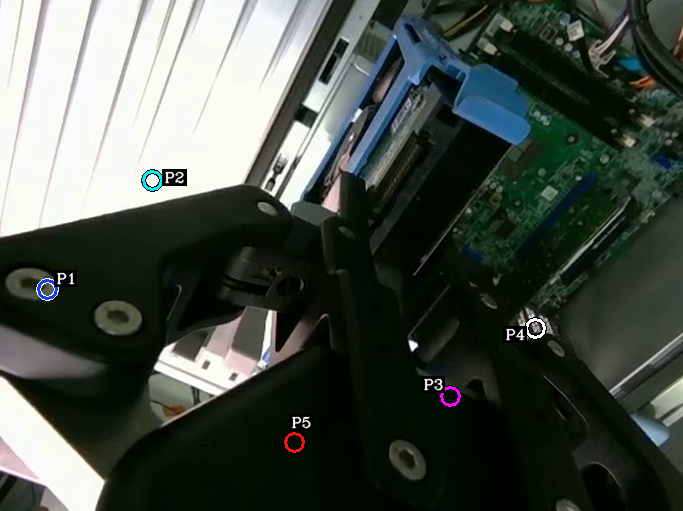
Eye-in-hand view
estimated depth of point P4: 19.6 inches
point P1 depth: 2.7 inches
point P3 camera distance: 3.4 inches
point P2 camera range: 20.2 inches
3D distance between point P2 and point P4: 16.8 inches
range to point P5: 2.7 inches
